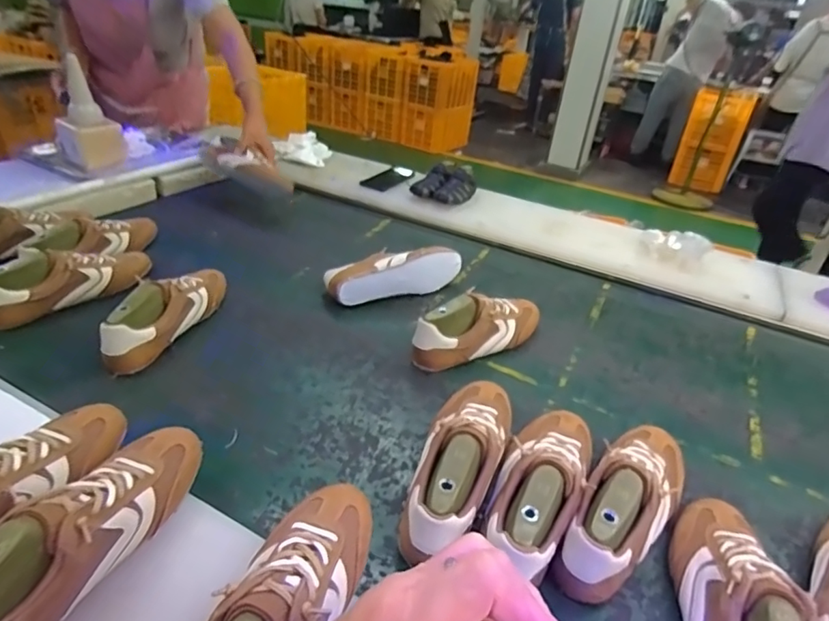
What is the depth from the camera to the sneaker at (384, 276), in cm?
97.9
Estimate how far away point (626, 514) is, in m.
0.55
